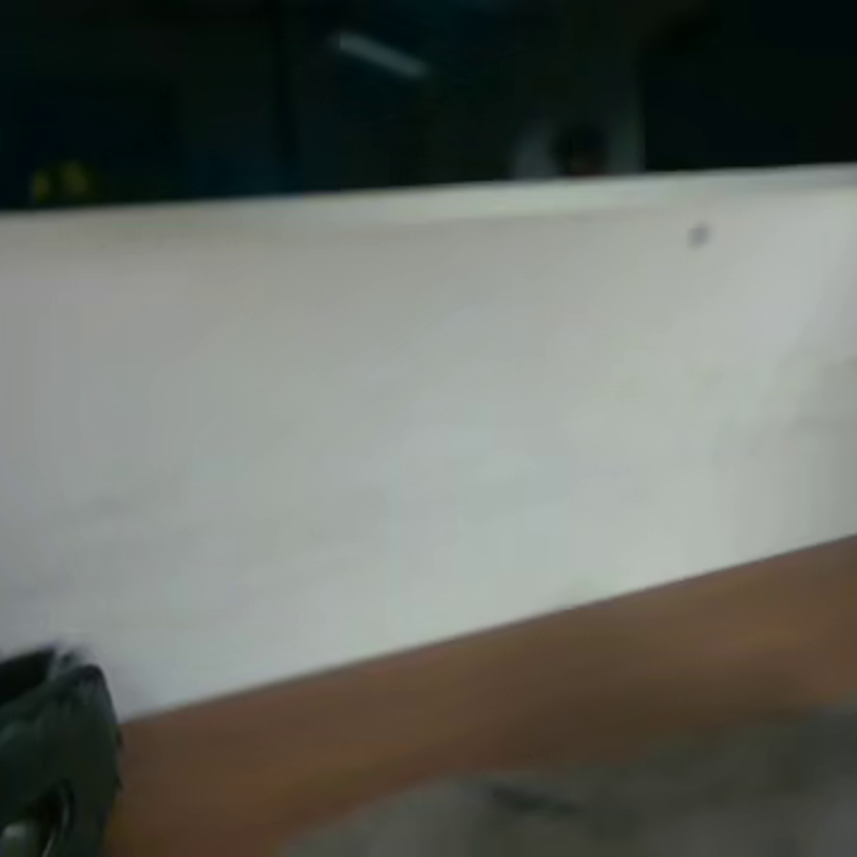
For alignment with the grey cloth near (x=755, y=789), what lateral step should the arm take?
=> right 15 cm
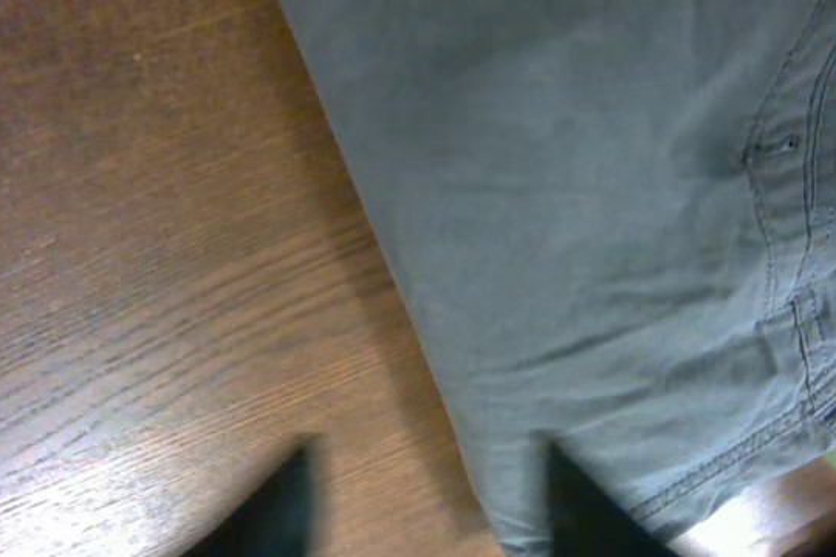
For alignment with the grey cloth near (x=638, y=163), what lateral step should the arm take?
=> right 8 cm
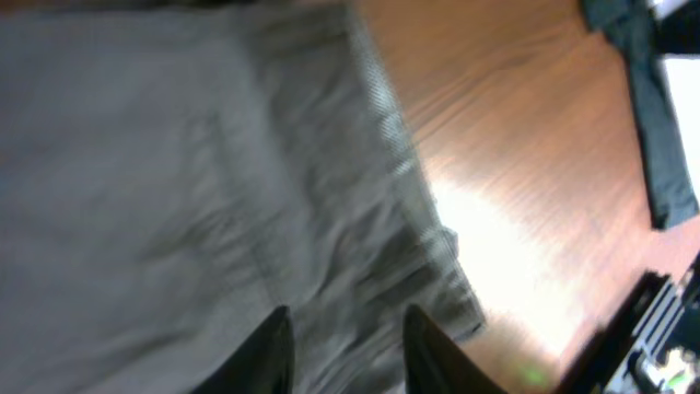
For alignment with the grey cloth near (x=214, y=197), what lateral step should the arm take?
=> left 8 cm
